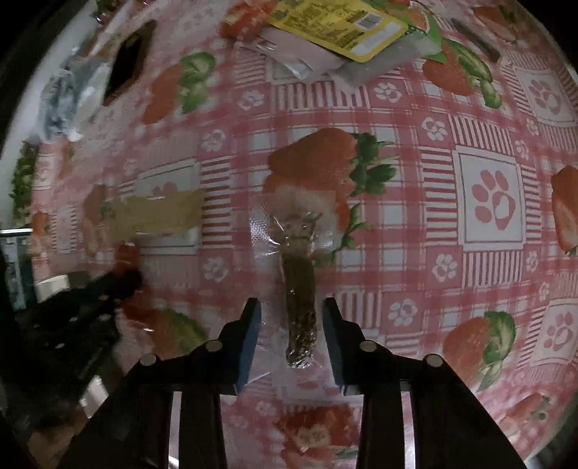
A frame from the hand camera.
- the point at x=377, y=232 camera depth: 12.2 cm.
- measured depth of the point at x=328, y=408: 13.8 cm.
- farther object (the point at x=223, y=375 | the point at x=273, y=409): The point at x=273, y=409.
- the point at x=185, y=127 depth (from camera): 14.2 cm.
- the point at x=182, y=212 depth from viewpoint: 14.3 cm.
- 3D dist the point at x=377, y=232 to the point at x=273, y=409: 15.9 cm.
- the point at x=155, y=166 camera range: 15.1 cm.
